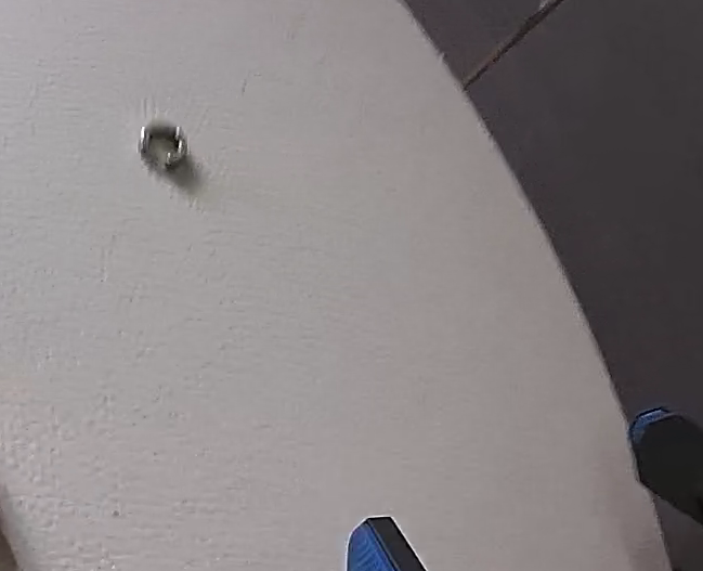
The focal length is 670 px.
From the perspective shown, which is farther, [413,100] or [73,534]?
[413,100]

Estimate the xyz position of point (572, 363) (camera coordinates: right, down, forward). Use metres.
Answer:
(0.080, 0.025, 0.229)

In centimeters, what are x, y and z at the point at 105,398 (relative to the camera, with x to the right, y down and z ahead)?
(-5.3, 2.4, 13.7)

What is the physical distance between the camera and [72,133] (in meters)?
0.159

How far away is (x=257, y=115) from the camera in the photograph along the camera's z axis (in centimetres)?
19.6

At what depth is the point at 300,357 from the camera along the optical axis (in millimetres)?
169

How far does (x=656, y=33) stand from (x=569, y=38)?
88 millimetres

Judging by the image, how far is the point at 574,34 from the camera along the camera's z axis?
1.821 feet

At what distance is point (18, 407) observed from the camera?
124mm

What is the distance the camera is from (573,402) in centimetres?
22.2

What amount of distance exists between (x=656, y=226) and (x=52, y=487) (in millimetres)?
546

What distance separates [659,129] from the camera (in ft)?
1.712

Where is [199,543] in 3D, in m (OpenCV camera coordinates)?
(-0.031, 0.056, 0.135)

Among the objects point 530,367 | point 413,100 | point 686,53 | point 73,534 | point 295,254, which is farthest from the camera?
point 686,53

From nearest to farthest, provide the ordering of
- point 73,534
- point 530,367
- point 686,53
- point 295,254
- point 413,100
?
point 73,534 → point 295,254 → point 530,367 → point 413,100 → point 686,53

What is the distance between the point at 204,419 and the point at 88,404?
0.027m

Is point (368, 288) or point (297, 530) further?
point (368, 288)

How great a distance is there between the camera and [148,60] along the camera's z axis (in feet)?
0.599

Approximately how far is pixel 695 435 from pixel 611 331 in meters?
0.490

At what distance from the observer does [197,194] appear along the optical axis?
0.565 feet

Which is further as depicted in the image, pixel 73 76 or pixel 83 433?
pixel 73 76

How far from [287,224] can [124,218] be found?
0.047 meters

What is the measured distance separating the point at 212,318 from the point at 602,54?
1.678 ft
